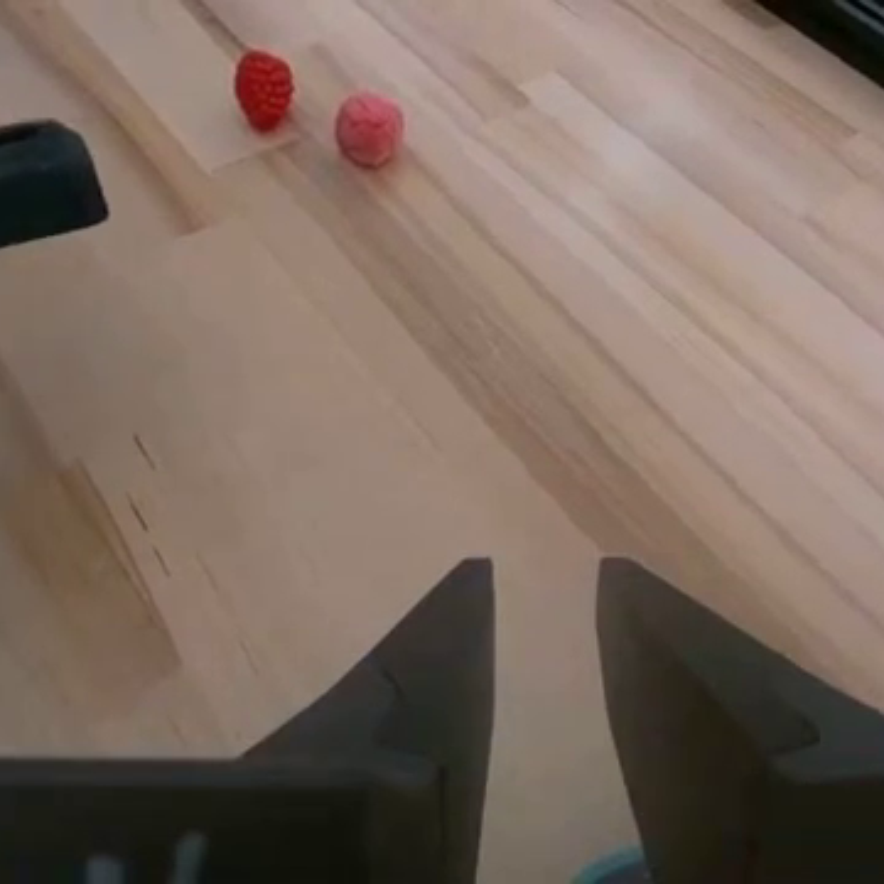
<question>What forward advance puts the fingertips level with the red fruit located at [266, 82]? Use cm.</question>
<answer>Looks like 24 cm.</answer>
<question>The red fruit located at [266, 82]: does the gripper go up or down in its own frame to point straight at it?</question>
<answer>Move the gripper up.</answer>
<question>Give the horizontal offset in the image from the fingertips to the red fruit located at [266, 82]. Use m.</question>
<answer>That's 0.09 m left.</answer>
